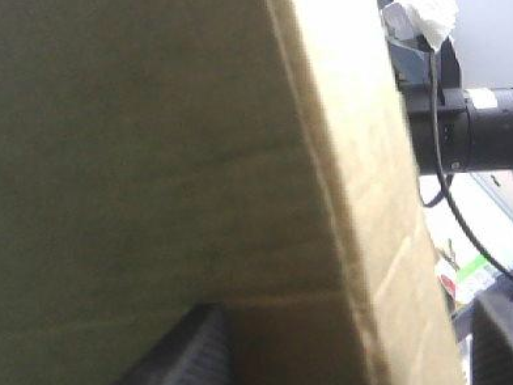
### Relative to the gripper, is the brown board box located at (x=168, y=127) on the left?
Yes.

### Checking: how far is the brown board box from my camera right now?
11.0 cm.

### Check the wrist cam and decide if the hand goes up or down to aim at the brown board box.
Up.

